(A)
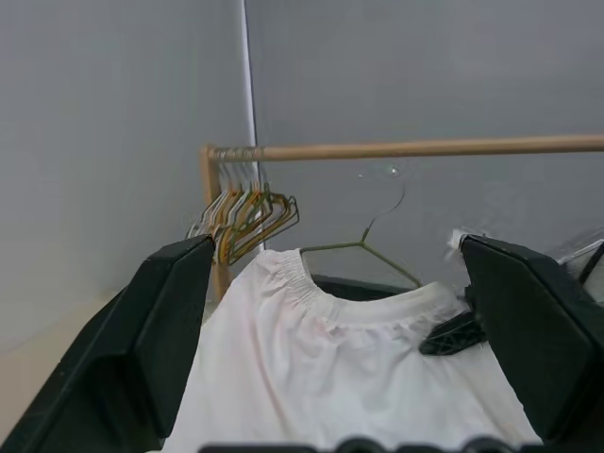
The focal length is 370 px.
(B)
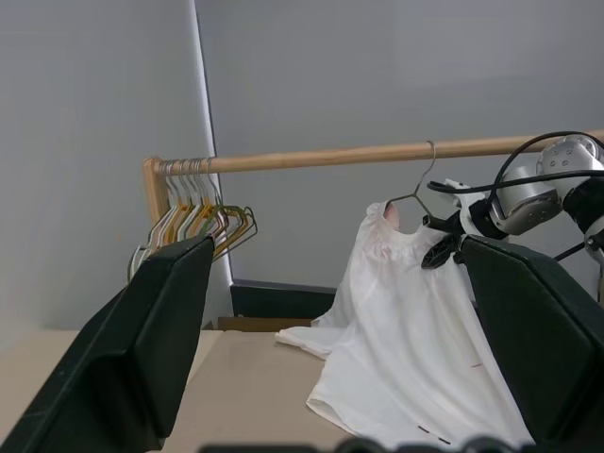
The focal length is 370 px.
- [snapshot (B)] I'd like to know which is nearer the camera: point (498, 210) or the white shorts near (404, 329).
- point (498, 210)
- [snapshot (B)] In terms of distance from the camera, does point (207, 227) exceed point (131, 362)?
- yes
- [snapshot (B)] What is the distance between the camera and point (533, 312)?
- approximately 2.9in
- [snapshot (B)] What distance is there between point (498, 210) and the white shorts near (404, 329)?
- approximately 8.8in
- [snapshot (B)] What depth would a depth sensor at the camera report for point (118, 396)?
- approximately 2.5in
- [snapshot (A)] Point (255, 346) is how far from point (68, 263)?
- approximately 21.4in
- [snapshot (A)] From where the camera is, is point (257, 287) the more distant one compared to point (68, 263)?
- no
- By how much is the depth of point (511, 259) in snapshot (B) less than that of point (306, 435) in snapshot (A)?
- 8.5in
